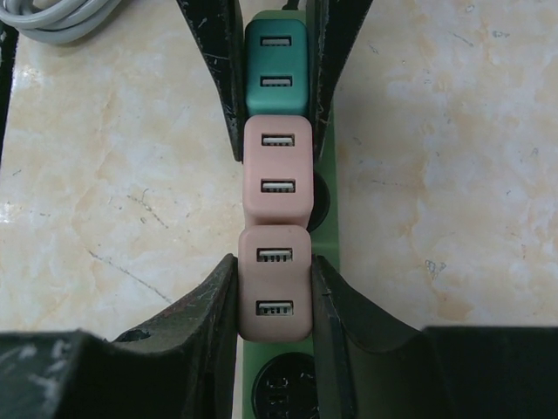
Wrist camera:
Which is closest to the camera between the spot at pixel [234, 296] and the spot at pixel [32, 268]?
the spot at pixel [234, 296]
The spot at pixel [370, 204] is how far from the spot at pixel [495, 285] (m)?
about 0.086 metres
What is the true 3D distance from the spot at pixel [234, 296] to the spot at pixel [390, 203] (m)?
about 0.147 metres
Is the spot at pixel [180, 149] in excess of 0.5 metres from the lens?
no
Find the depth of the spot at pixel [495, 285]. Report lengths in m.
about 0.214 metres
